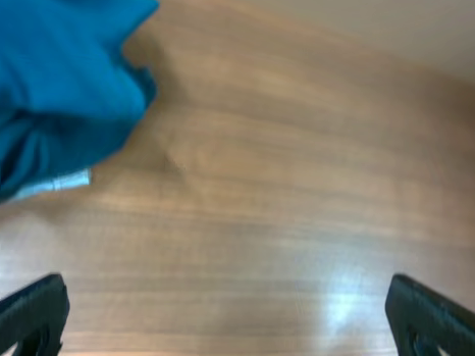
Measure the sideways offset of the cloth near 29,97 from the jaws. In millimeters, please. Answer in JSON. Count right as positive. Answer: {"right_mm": -148}
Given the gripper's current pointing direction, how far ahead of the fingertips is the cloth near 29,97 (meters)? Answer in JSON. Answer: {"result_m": 0.171}
